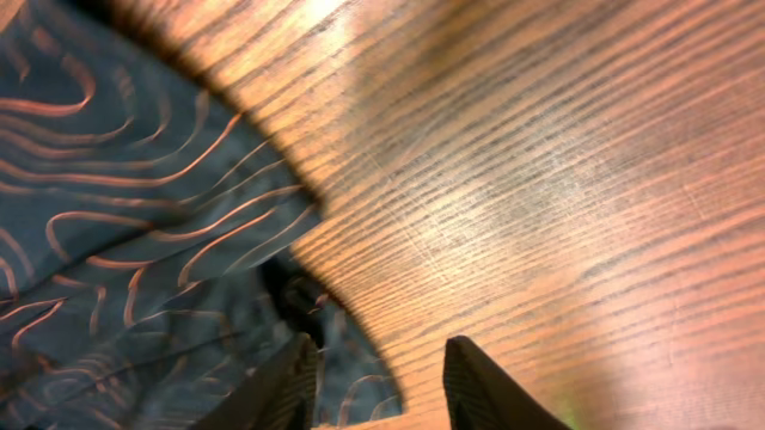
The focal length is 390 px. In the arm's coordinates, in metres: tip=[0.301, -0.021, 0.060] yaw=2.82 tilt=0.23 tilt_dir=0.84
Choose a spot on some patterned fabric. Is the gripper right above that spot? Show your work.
Patterned fabric: pixel (155, 201)
Going straight down, the gripper lands at: (396, 197)
Gap right in the image ~ -0.101 m
Gap up in the image ~ -0.008 m
Image right, in the arm's axes = (cos(yaw), sin(yaw)) = (cos(2.82), sin(2.82)) = (-0.949, 0.316)
Image up, in the arm's axes = (-sin(yaw), cos(yaw)) = (-0.316, -0.949)
Move = gap right * image right + gap up * image up = -0.101 * (-0.949, 0.316) + (-0.008) * (-0.316, -0.949) = (0.098, -0.024) m
New position = tip + move = (0.301, -0.021) + (0.098, -0.024) = (0.399, -0.045) m
Length of the move = sqrt(0.098**2 + (-0.024)**2) = 0.101 m
Lined up (within 0.02 m)? 0.101 >= 0.02, so no
